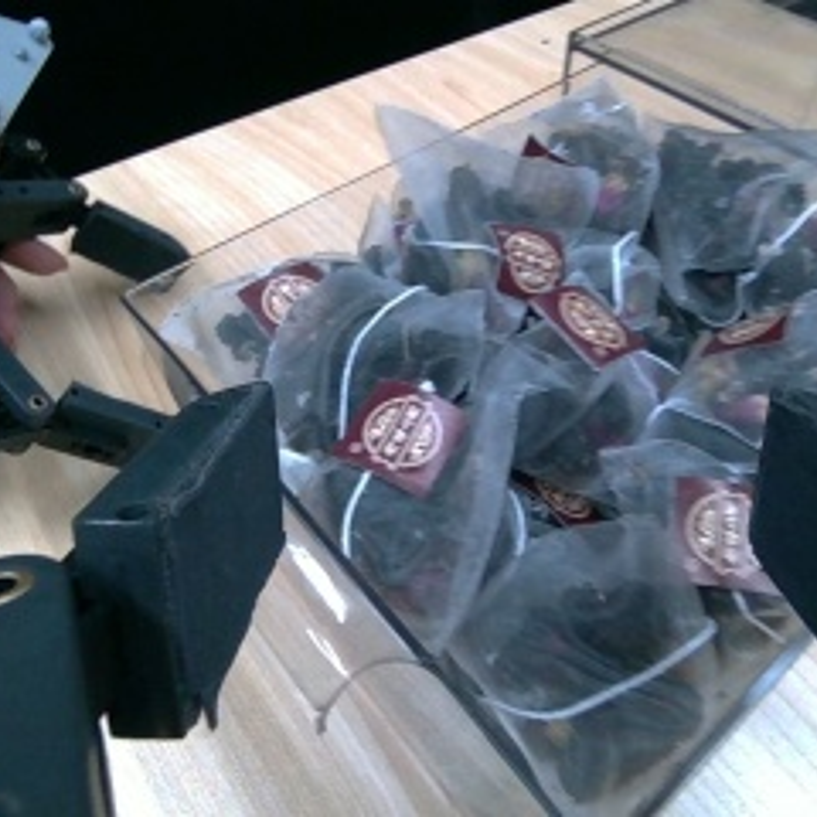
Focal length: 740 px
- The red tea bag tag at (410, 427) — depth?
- Close to 14.3 centimetres.
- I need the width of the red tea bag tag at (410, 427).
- That'd be about 1.9 centimetres.
